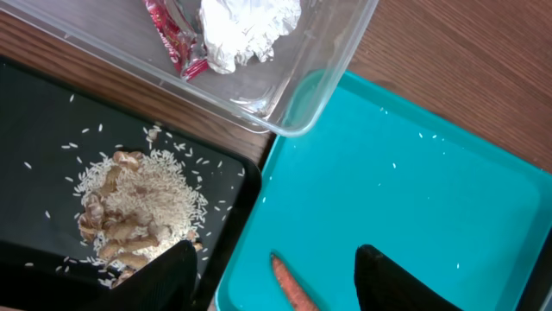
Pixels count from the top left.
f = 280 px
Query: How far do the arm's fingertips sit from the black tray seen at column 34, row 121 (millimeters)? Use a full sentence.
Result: The distance separating the black tray seen at column 34, row 121 from the fingertips is 264 mm.
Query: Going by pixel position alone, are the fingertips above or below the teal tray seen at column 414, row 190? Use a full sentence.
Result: The fingertips appear below the teal tray seen at column 414, row 190 in the picture.
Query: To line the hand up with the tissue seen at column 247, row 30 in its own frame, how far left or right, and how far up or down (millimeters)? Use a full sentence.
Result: The sideways and vertical offset from the gripper's axis to the tissue seen at column 247, row 30 is 26 mm to the left and 63 mm up.
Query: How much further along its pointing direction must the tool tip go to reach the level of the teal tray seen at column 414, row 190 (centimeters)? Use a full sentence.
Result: In the pointing direction, the distance still to close between the jaws and the teal tray seen at column 414, row 190 is 21.8 cm.
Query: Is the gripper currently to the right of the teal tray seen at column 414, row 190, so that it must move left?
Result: No
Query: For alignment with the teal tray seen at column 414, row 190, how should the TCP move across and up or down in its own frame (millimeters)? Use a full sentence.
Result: In the gripper frame, pointing the fingers straight at the teal tray seen at column 414, row 190 calls for a shift of 168 mm to the right and 115 mm down.
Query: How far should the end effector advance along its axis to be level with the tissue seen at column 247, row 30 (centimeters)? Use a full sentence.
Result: Ignoring sideways offset, the tissue seen at column 247, row 30 is ahead of the fingertips along the tool axis by 19.7 cm.
